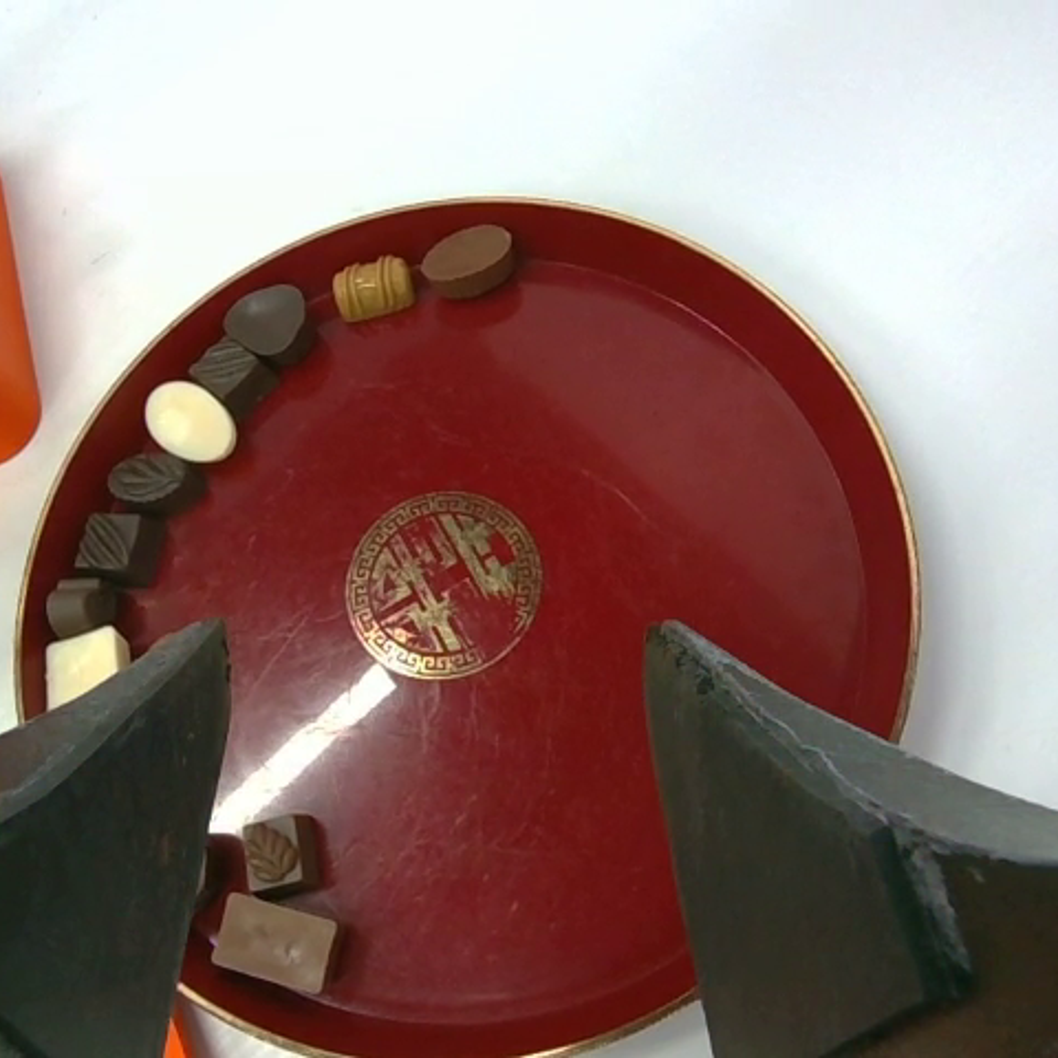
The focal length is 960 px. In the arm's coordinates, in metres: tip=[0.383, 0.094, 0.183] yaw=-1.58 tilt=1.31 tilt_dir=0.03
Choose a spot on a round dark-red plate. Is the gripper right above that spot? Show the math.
Round dark-red plate: at (574, 450)
Where the gripper would land: (530, 796)
Error right in the picture ≈ 0.021 m
Error up in the picture ≈ 0.121 m
Picture right, in the arm's axes = (cos(yaw), sin(yaw)) = (cos(-1.58), sin(-1.58)) = (-0.009, -1.000)
Picture up, in the arm's axes = (-sin(yaw), cos(yaw)) = (1.000, -0.009)
Move = error right * picture right + error up * picture up = 0.021 * (-0.009, -1.000) + 0.121 * (1.000, -0.009) = (0.121, -0.022) m
Target = tip + move = (0.383, 0.094) + (0.121, -0.022) = (0.504, 0.072) m
Length of the move = sqrt(0.121^2 + (-0.022)^2) = 0.123 m
Lined up (within 0.02 m)? 0.123 >= 0.02, so no
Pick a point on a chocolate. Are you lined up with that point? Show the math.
Chocolate: at (274, 946)
Where the gripper would land: (530, 796)
Error right in the picture ≈ -0.078 m
Error up in the picture ≈ -0.044 m
Picture right, in the arm's axes = (cos(yaw), sin(yaw)) = (cos(-1.58), sin(-1.58)) = (-0.009, -1.000)
Picture up, in the arm's axes = (-sin(yaw), cos(yaw)) = (1.000, -0.009)
Move = error right * picture right + error up * picture up = -0.078 * (-0.009, -1.000) + (-0.044) * (1.000, -0.009) = (-0.043, 0.078) m
Target = tip + move = (0.383, 0.094) + (-0.043, 0.078) = (0.340, 0.172) m
Length of the move = sqrt((-0.043)^2 + 0.078^2) = 0.089 m
Lined up (within 0.02 m)? 0.089 >= 0.02, so no
